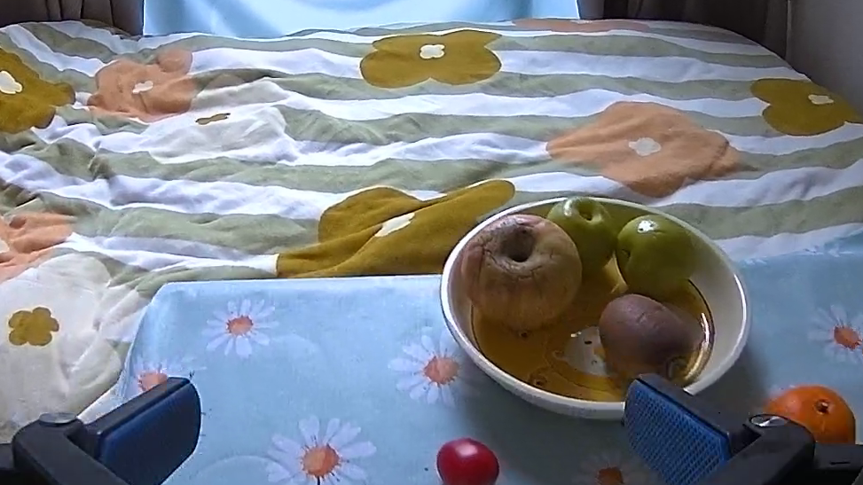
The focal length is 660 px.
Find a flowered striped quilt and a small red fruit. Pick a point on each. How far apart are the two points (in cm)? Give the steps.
Flowered striped quilt: pixel (290, 150), depth: about 101.4 cm
Small red fruit: pixel (467, 467), depth: about 32.0 cm
Difference in the image plane: about 32.8 cm
Depth difference = 101.4 - 32.0 = 69.4 cm
Total distance = sqrt(difference in the image plane^2 + depth difference^2) = sqrt(32.8^2 + 69.4^2) = 76.8 cm
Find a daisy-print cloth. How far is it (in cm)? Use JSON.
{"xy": [290, 371], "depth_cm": 40.9}
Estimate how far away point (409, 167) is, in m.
0.95
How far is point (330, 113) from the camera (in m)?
1.08
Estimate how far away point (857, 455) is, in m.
0.08
